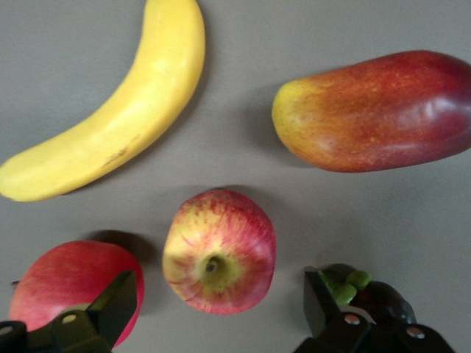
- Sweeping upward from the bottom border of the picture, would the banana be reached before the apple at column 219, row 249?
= no
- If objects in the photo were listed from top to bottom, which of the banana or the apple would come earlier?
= the banana
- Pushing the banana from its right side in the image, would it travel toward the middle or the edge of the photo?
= the edge
